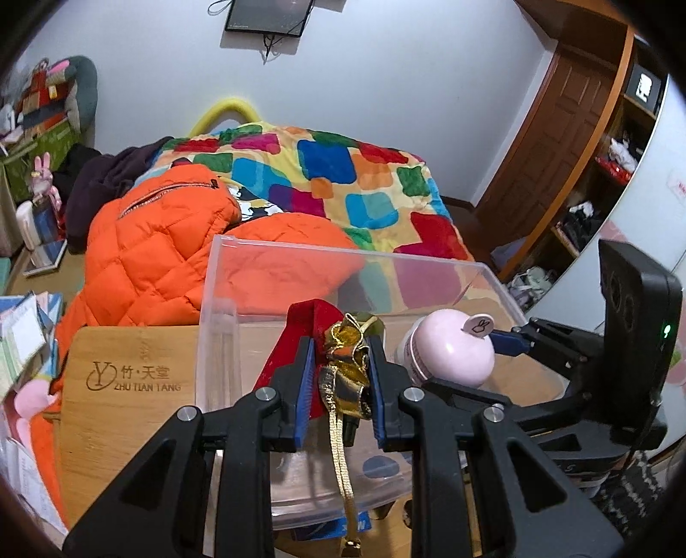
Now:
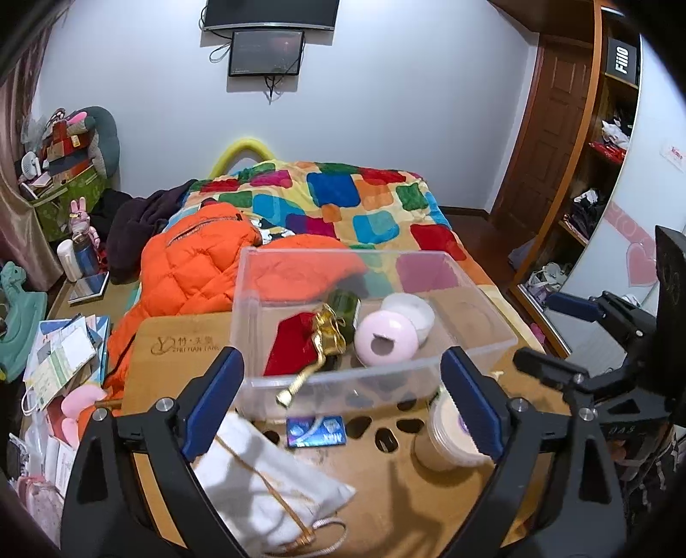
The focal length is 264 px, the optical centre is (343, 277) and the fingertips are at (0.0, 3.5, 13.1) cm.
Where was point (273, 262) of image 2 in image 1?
[255, 252]
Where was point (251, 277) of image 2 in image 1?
[225, 274]
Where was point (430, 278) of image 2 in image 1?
[454, 287]
